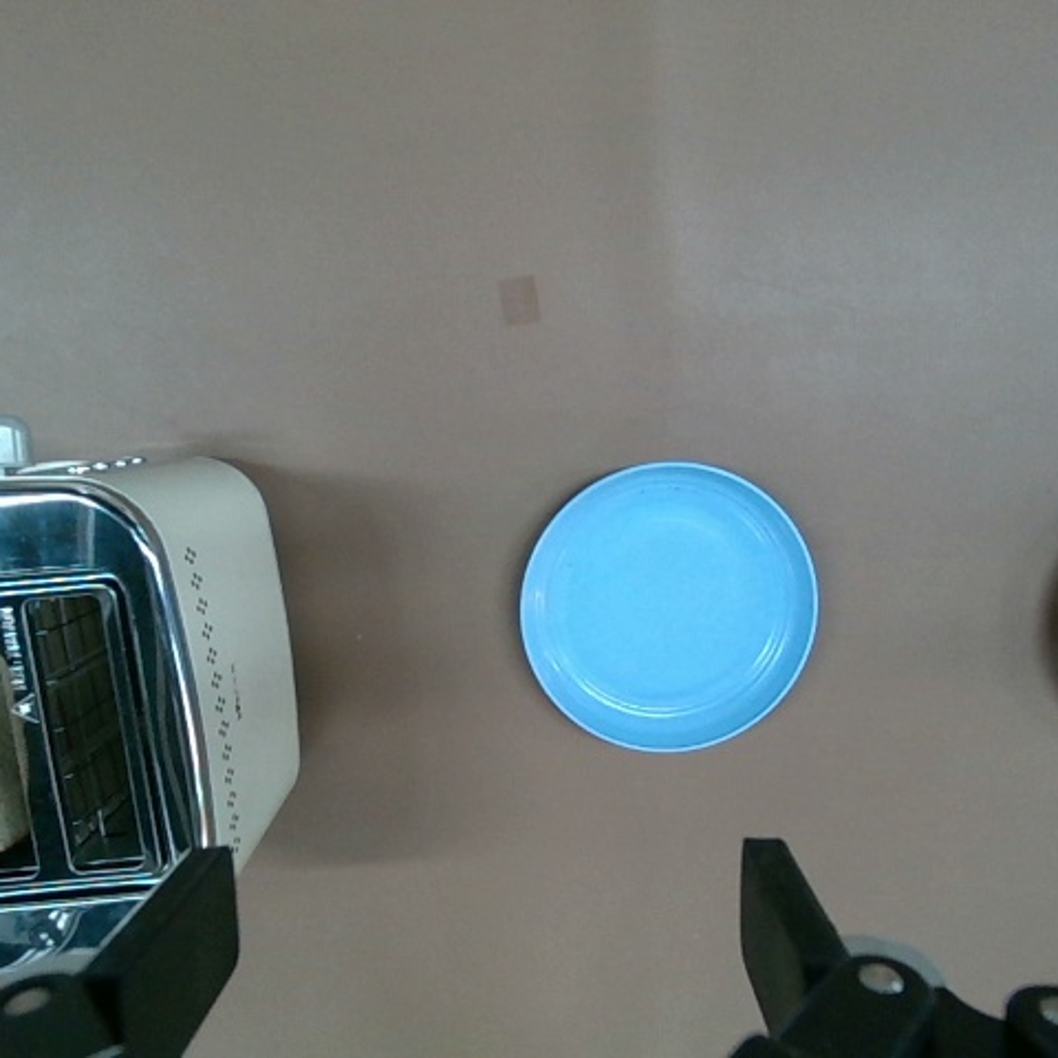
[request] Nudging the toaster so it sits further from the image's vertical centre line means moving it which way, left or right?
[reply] left
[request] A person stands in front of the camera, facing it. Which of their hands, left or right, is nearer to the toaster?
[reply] right
